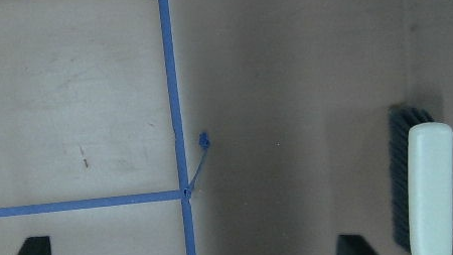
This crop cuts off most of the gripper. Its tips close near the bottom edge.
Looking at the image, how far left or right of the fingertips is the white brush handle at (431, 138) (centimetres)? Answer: right: 23.1
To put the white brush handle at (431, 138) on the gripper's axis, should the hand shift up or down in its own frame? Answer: down
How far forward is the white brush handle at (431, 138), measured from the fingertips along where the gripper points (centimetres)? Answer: 26.4
